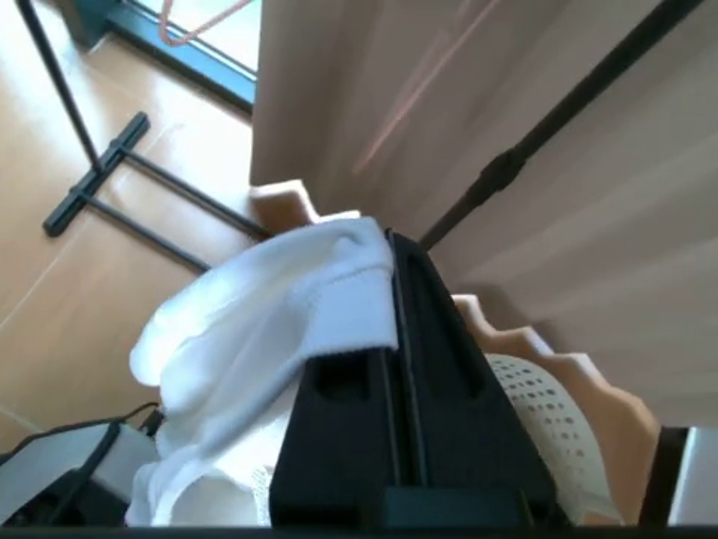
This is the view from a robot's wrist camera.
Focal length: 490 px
What's the distance from my viewpoint to pixel <129, 90> in m? Answer: 1.35
From this vantage point, how far off is pixel <630, 318> in m? Answer: 1.05
how far away is pixel <126, 273> from the camera in this shot
I need it in m. Answer: 1.21
Compare the depth of pixel <153, 150> and pixel <296, 89>. Which is farther? Answer: pixel <153, 150>
Find the distance between pixel <117, 214> and the camera. I need it in m. Answer: 1.23
Depth reading at pixel <446, 24> in m? Answer: 0.68
